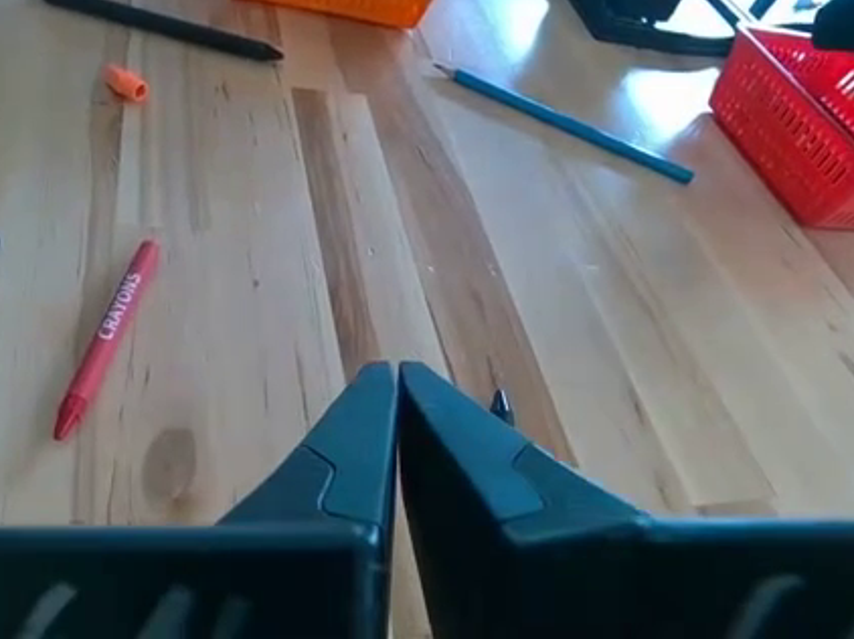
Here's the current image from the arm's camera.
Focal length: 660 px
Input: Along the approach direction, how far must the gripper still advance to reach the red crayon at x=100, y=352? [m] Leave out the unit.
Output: 0.104
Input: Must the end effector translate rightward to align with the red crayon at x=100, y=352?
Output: No.
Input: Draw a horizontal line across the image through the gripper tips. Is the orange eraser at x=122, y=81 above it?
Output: Yes.
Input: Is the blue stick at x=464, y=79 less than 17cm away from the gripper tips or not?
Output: No.
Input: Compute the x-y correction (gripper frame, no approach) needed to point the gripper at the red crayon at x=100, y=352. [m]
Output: left 0.092, down 0.047
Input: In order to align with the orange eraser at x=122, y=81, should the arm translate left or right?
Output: left
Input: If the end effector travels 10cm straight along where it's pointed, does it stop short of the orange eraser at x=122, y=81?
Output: Yes.
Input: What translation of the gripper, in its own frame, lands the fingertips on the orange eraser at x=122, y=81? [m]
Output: left 0.117, up 0.032, forward 0.236
